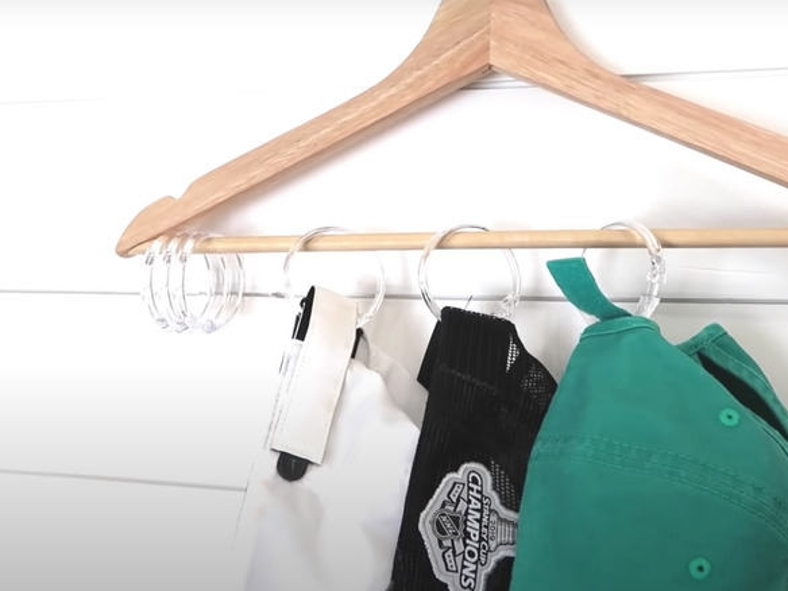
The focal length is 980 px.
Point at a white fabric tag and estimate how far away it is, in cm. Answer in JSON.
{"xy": [315, 377], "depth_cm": 49.4}
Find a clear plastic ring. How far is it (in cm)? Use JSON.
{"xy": [335, 231], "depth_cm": 56.2}
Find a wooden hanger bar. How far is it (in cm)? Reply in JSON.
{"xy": [574, 239], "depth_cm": 48.0}
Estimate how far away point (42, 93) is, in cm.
61.3
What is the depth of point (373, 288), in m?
0.572
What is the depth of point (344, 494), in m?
0.484
